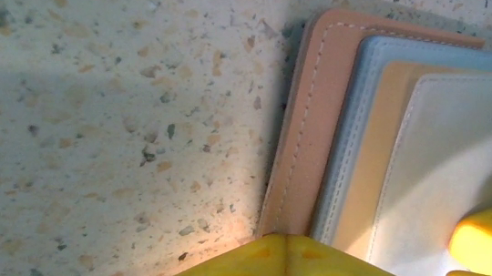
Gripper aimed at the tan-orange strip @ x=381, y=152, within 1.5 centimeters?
no
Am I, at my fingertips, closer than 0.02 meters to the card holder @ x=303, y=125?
no
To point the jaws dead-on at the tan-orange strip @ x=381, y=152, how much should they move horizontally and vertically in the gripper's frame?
right 2.5 centimeters, up 2.4 centimeters
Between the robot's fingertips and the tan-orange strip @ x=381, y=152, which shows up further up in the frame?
the tan-orange strip @ x=381, y=152
